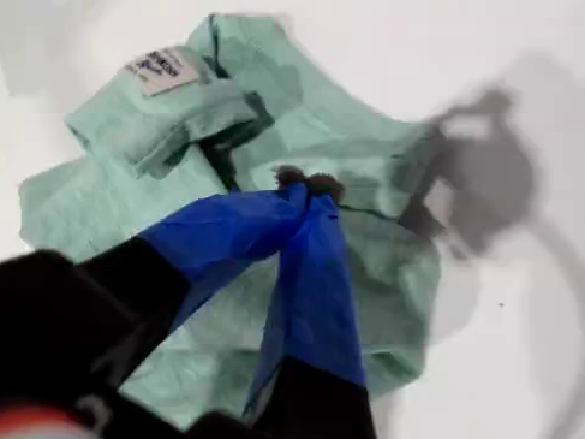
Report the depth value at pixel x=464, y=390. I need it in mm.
257 millimetres
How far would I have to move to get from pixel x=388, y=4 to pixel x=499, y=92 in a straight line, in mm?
64 millimetres
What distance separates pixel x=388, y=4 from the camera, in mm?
268 millimetres
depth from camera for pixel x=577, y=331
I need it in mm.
244 millimetres
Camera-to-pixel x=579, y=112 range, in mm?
241 millimetres
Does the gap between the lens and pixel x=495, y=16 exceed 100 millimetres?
yes
